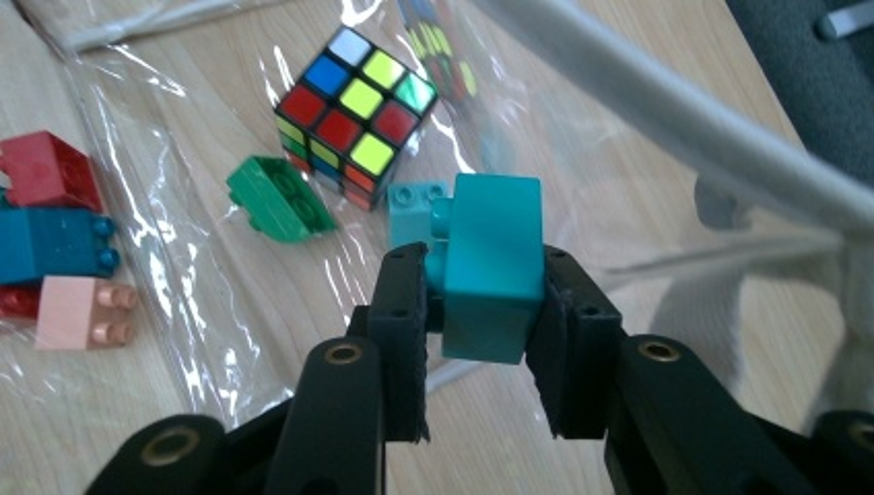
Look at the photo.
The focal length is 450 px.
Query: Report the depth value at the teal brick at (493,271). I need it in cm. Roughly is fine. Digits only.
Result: 9
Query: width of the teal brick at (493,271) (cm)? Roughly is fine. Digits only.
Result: 2
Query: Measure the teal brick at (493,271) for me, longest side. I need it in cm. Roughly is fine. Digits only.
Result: 5
